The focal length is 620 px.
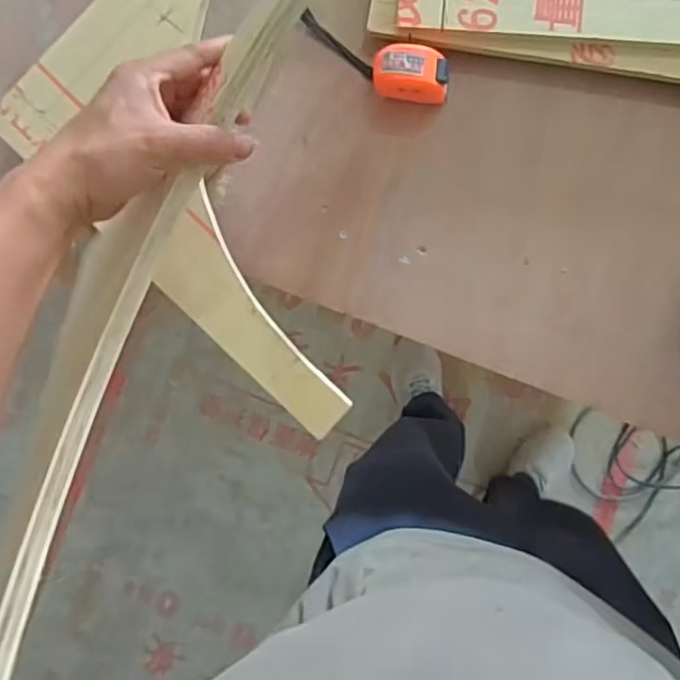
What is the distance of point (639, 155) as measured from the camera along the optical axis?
1.759ft

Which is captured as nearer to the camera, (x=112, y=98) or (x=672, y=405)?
(x=112, y=98)

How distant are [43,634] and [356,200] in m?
1.318

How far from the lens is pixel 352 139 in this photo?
568 mm

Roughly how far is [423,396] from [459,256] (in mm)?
736

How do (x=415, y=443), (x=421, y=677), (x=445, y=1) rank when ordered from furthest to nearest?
(x=415, y=443)
(x=445, y=1)
(x=421, y=677)

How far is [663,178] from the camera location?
53.7 centimetres

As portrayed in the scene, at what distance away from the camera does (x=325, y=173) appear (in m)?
0.579

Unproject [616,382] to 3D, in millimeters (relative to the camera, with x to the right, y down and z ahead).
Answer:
(257, 34, 568)

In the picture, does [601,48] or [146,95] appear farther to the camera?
[601,48]

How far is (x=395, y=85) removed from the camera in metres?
0.515

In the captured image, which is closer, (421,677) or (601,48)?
(421,677)

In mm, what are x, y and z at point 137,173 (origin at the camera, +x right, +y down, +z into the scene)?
(-118, -102, 367)

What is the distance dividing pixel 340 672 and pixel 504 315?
328mm

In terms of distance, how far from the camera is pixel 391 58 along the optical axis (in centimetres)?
50.0

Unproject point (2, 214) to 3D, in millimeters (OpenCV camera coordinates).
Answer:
(-180, -72, 345)

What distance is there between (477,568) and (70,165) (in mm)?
432

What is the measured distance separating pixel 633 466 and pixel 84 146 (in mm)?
1275

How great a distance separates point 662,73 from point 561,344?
0.868 ft

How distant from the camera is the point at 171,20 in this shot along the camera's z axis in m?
0.541

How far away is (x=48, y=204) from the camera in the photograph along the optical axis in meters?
0.357

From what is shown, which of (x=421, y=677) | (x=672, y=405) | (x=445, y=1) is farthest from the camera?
(x=672, y=405)

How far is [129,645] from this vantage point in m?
1.472
